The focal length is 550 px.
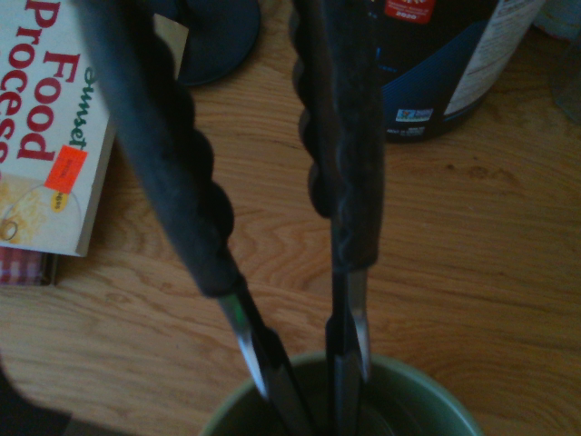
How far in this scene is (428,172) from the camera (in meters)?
0.379

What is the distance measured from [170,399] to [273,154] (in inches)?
6.85

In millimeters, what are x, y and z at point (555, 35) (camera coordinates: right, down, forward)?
(187, -126, 394)

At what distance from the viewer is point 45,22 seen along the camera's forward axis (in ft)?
1.238

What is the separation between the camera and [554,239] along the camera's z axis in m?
0.366

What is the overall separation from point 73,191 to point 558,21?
1.140 feet

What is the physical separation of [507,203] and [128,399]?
27.8cm

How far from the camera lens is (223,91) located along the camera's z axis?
398 millimetres

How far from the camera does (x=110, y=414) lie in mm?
346

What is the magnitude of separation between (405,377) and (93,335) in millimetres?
226

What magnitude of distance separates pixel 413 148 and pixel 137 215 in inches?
7.71

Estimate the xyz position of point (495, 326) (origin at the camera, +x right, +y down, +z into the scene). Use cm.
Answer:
(13.0, 7.3, 35.4)

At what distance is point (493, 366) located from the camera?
1.144 feet

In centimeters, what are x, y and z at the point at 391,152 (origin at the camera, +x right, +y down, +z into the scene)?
(7.0, -4.2, 38.3)

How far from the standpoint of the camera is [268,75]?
39.9cm

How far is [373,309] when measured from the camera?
0.358 meters

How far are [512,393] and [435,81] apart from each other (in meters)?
0.199

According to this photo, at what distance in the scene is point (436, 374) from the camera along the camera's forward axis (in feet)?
1.143
